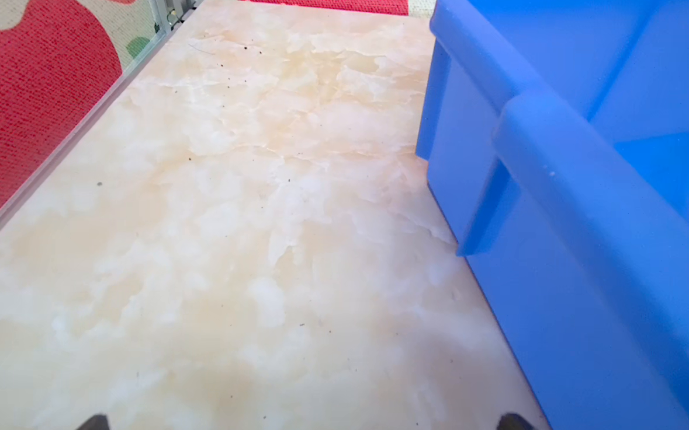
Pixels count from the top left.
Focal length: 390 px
What's the depth to the spot at (549, 388) in mm?
149 mm
Distance, the spot at (236, 272) to the spot at (581, 219) in mm?
146 mm
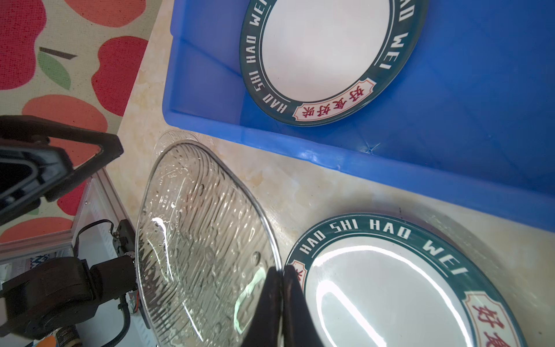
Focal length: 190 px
What's the depth to the spot at (160, 121) in mm?
361 mm
Distance, the spot at (160, 121) to the spot at (156, 237) in mm?
273 mm
